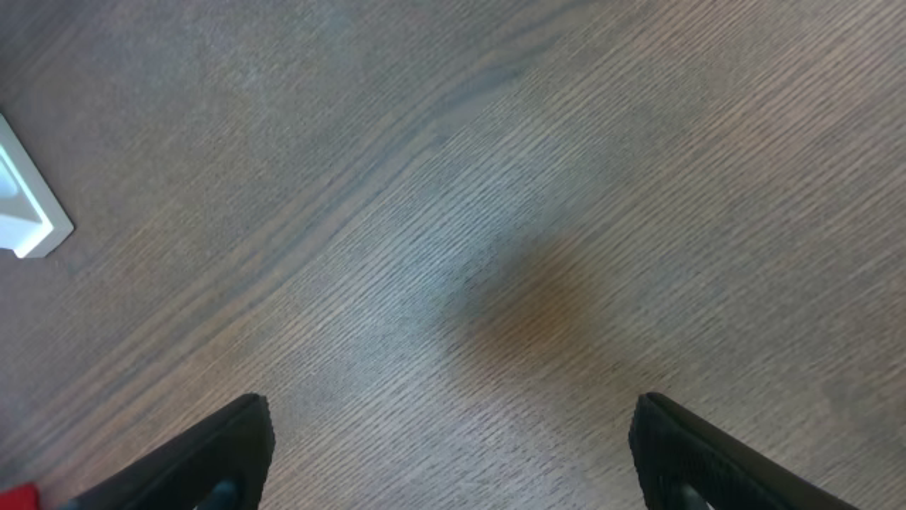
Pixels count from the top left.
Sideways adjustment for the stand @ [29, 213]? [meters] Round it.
left: 0.21
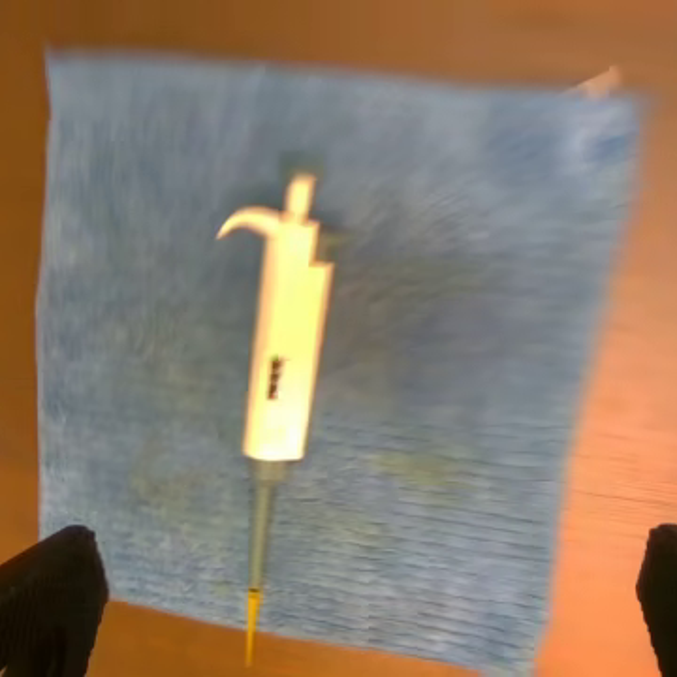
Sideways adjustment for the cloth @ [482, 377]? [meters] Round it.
right: 0.05
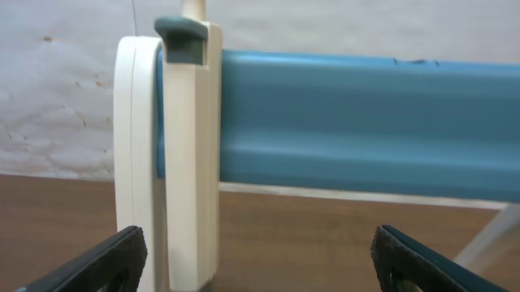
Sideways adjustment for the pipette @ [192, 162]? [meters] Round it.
left: 0.03
